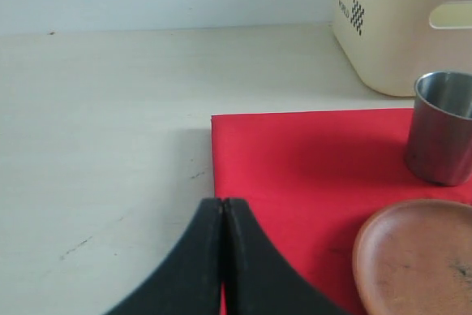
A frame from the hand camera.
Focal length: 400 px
For alignment with the steel cup at [445, 127], the direction of travel is right.
Depth-wise, along the approach, the steel cup at [445, 127] lies in front of the fingers by 19.2 cm.
